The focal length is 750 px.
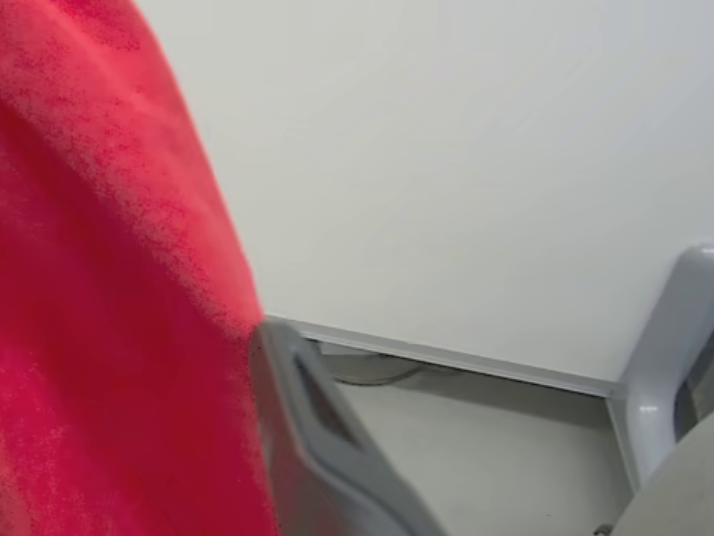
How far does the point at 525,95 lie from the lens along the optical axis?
2.151 feet

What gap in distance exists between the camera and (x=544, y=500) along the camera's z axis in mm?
767

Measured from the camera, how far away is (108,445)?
0.115 metres

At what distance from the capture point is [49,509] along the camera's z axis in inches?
4.32

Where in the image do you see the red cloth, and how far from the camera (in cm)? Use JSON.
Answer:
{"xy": [40, 215], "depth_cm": 9.9}

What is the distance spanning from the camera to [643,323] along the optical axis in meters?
0.766

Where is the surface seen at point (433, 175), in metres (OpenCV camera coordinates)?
(0.060, -0.079, 0.697)

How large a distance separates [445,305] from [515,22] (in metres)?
0.266

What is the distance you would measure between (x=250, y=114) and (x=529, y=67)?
22.2cm

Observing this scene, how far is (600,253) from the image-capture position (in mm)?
730

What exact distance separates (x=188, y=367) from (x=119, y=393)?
0.012 metres

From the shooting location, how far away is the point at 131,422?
0.115m

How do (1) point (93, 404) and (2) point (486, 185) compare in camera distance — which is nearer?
(1) point (93, 404)

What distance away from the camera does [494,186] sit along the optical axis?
699mm

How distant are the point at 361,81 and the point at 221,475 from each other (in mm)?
565

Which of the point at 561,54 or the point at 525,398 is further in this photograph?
the point at 525,398

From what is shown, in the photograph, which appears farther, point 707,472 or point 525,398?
point 525,398

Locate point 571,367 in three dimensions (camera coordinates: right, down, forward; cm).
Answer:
(19.6, 9.7, 80.1)
